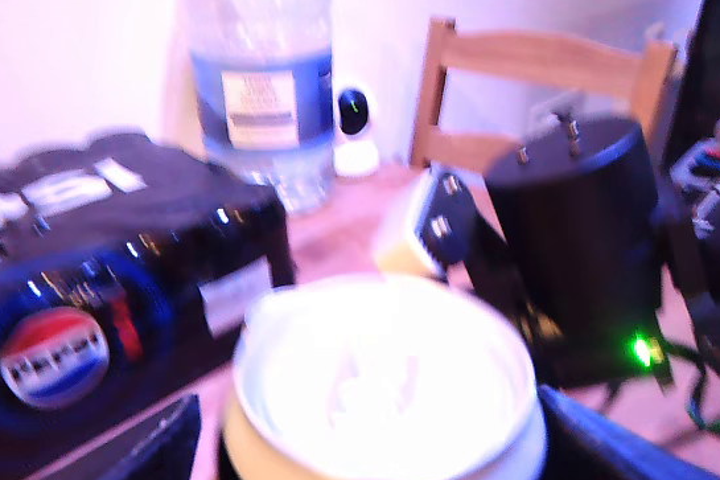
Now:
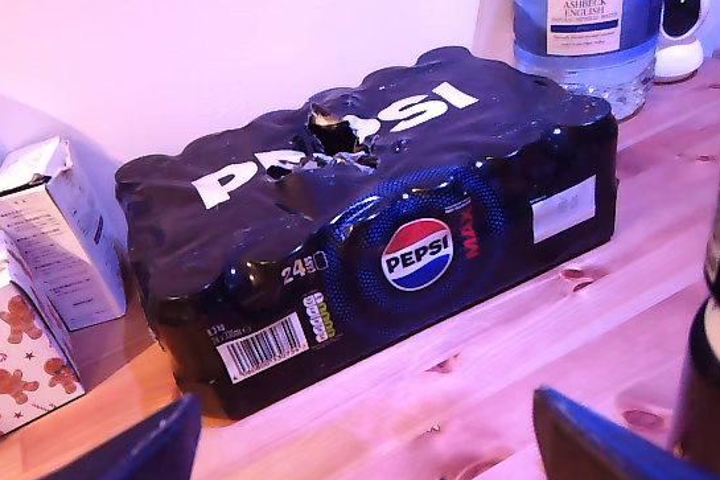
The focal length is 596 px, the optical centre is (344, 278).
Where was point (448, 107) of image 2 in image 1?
[112, 191]
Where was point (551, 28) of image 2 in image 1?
[230, 116]
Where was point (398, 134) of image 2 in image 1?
[46, 218]
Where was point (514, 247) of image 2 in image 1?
[187, 342]
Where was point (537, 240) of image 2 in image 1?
[213, 331]
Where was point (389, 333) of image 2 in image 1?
[24, 463]
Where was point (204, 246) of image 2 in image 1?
out of view
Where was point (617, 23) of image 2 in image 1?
[291, 115]
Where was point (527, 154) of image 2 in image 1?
[189, 236]
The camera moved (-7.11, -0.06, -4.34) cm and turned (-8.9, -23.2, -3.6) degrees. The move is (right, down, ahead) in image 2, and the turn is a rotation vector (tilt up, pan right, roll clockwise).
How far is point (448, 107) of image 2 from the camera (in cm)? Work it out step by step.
Same point in image 1: (112, 191)
Lens distortion: small
With the camera's turn undone = (112, 191) rotated by (8.9, 23.2, 3.6) degrees = (369, 95)
Disparity in x = 369 - 448 = -79 px
Pixels from centre = 369 - 344 = 25 px
Depth = (focal length · move right - pixels from centre · move ahead) / disparity = (596 · (-7.11) - 25 · (-4.34)) / (-79) = (-4237.56 - (-108.5)) / (-79) = -4129.06 / (-79) = 52.3 cm
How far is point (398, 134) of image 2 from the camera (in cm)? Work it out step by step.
Same point in image 1: (46, 218)
Lens distortion: small
With the camera's turn undone = (46, 218) rotated by (8.9, 23.2, 3.6) degrees = (312, 122)
Disparity in x = 312 - 398 = -86 px
Pixels from centre = 312 - 344 = -32 px
Depth = (focal length · move right - pixels from centre · move ahead) / disparity = (596 · (-7.11) - (-32) · (-4.34)) / (-86) = (-4237.56 - 138.88) / (-86) = -4376.44 / (-86) = 50.9 cm
